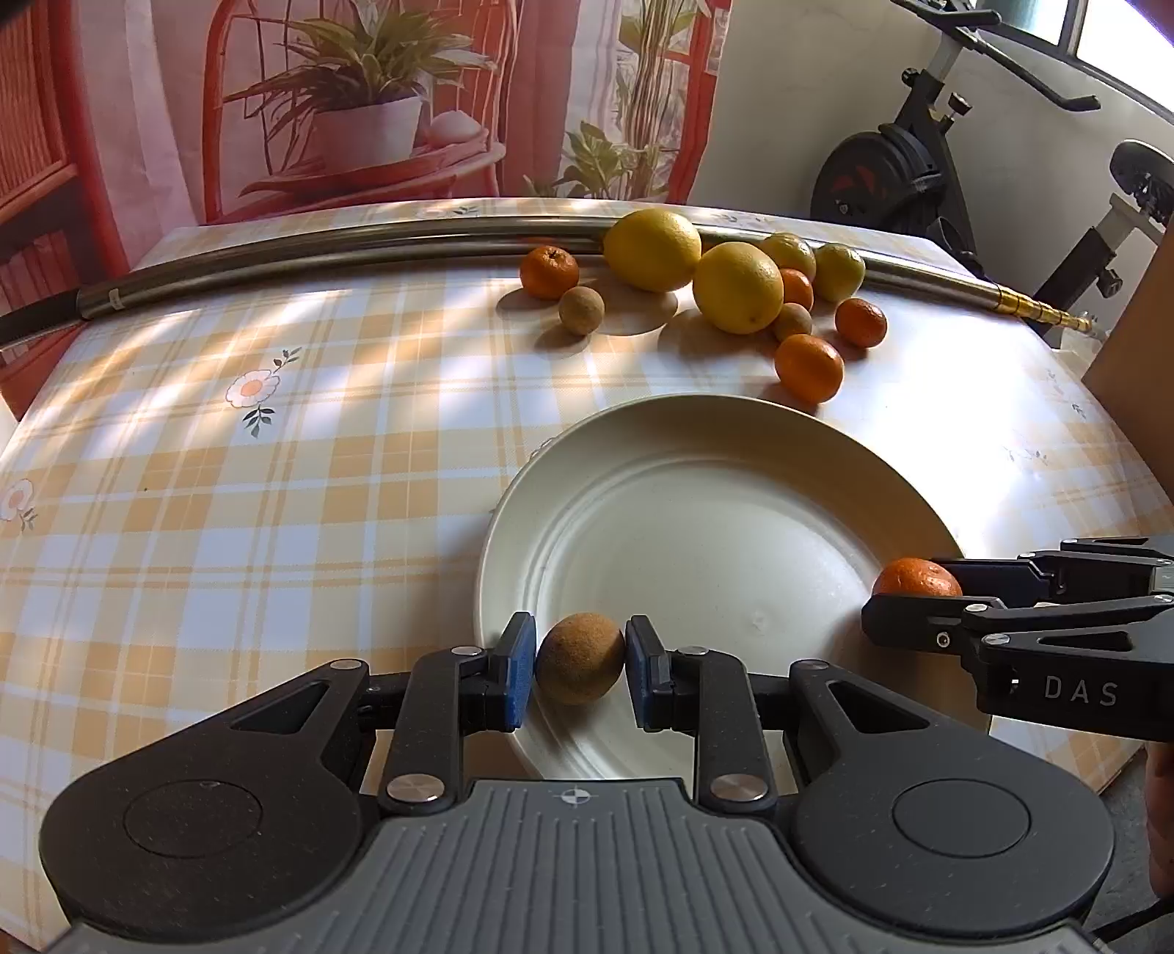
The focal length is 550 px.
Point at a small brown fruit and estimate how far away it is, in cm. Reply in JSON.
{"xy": [580, 659], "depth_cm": 13.6}
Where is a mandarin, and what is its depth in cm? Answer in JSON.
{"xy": [918, 578], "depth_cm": 16.8}
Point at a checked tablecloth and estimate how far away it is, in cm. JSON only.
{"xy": [221, 478], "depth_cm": 20.9}
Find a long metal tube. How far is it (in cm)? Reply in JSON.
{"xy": [331, 254], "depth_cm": 31.5}
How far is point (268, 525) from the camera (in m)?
0.198
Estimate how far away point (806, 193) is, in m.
1.323
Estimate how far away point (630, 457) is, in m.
0.221
